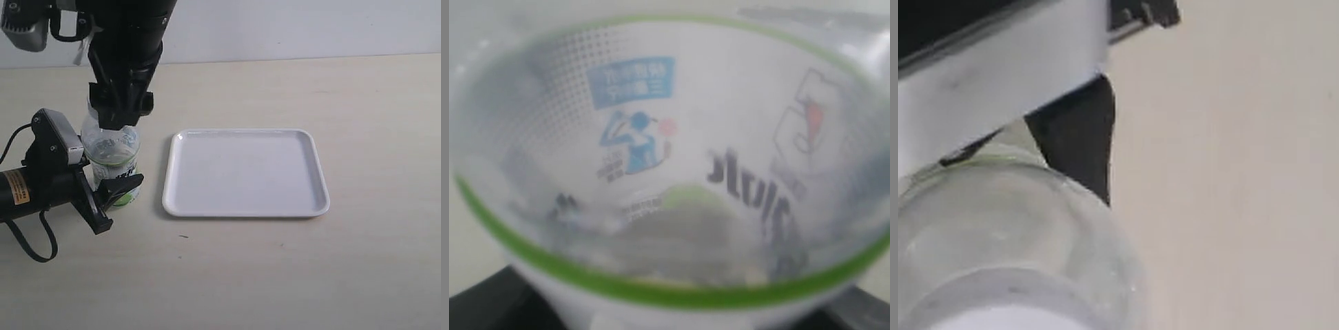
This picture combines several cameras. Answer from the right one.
What's the spatial distance between the spot at pixel 911,52 and the spot at pixel 1195,107? I need it in millimetres. A rough figure will do.
Answer: approx. 251 millimeters
Could you check which is nearer to the camera, the spot at pixel 1041,274 or the spot at pixel 963,128?
Answer: the spot at pixel 1041,274
In three-dimensional space, how far apart are the spot at pixel 1065,65 and the spot at pixel 963,128? I need it in millimetres. A rough figure will do.
Answer: approx. 23 millimeters
